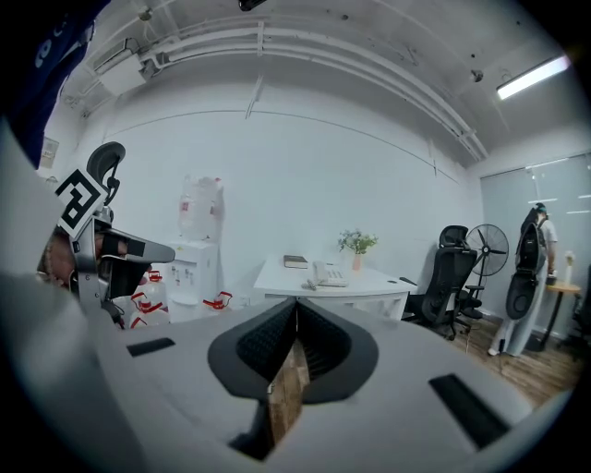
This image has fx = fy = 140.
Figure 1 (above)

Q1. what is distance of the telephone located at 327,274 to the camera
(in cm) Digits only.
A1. 65.8

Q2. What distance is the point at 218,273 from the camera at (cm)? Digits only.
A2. 107.1

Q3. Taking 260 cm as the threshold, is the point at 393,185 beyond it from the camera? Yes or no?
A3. no

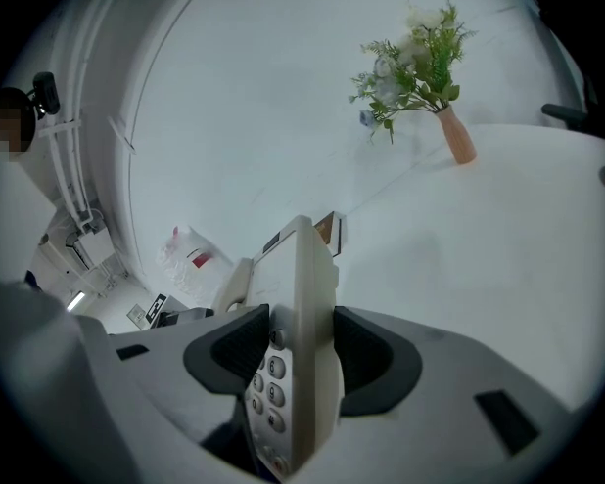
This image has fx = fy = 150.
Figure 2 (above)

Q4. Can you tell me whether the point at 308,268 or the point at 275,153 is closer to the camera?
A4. point at 308,268

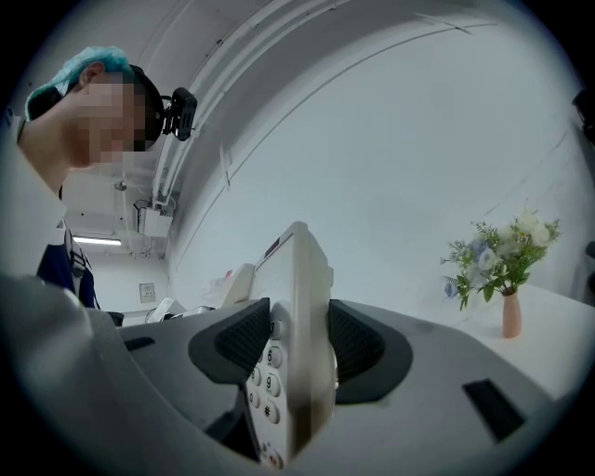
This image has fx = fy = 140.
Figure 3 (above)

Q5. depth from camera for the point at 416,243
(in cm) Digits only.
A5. 39.9

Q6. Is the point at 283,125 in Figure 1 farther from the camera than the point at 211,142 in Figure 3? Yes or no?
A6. no

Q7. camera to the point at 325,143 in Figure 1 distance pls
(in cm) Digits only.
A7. 117.4

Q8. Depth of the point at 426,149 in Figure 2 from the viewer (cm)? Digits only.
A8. 34.4

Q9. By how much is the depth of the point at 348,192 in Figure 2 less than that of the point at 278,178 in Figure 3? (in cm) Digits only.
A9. 28.2

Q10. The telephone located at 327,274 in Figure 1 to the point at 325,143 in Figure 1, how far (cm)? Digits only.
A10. 117.3

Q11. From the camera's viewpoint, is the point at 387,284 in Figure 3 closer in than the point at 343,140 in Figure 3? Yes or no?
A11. yes

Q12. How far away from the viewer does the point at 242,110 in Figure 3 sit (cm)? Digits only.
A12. 118.8

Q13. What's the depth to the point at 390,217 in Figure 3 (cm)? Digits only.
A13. 45.3

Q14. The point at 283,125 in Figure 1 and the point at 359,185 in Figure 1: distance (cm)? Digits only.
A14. 92.2

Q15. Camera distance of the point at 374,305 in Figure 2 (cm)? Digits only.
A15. 20.6

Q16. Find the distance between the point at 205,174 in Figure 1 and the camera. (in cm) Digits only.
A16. 104.8

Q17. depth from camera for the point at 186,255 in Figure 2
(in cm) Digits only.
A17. 73.2

